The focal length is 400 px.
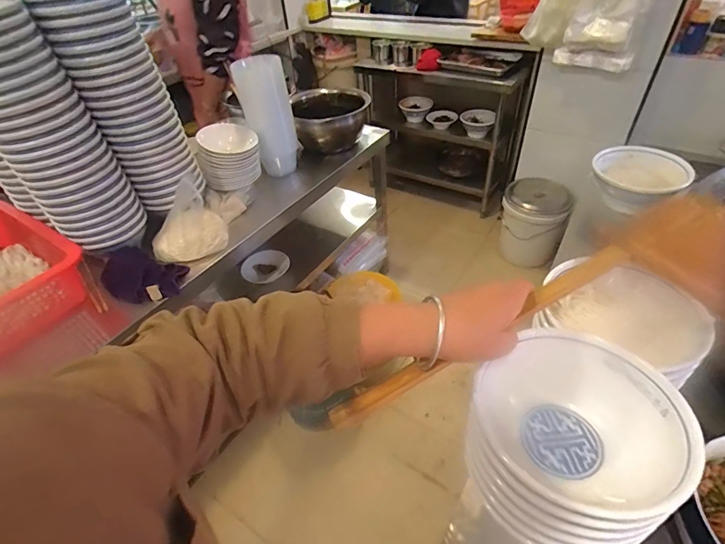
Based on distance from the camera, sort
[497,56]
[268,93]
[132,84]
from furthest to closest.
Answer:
[497,56] > [268,93] > [132,84]

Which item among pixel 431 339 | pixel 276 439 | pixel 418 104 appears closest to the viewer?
pixel 431 339

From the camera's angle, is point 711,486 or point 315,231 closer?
point 711,486

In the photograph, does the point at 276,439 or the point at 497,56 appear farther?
the point at 497,56

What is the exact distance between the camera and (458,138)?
7.202 ft

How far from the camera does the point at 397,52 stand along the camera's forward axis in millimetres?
2323

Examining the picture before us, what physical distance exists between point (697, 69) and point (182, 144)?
6.547ft

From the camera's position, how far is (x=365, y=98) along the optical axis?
4.758ft

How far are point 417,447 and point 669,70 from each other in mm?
1862

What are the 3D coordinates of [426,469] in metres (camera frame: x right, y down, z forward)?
(0.224, 0.693, 1.389)

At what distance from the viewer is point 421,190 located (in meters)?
2.56

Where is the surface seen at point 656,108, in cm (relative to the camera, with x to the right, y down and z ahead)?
(131.5, -73.4, 177.4)

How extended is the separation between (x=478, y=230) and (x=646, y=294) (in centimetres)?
196.1

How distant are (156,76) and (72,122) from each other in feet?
0.78

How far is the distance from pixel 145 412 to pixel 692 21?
222.2 centimetres

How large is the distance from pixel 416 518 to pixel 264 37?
266.6 cm

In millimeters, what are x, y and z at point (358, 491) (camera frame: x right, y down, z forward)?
(-14, 772, 1395)

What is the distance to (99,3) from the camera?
77.7cm

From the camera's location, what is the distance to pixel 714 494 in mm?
478

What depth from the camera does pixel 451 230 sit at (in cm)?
254.8

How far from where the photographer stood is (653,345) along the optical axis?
0.52 metres

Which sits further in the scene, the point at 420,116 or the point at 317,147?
the point at 420,116

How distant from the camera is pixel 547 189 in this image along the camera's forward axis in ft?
6.18
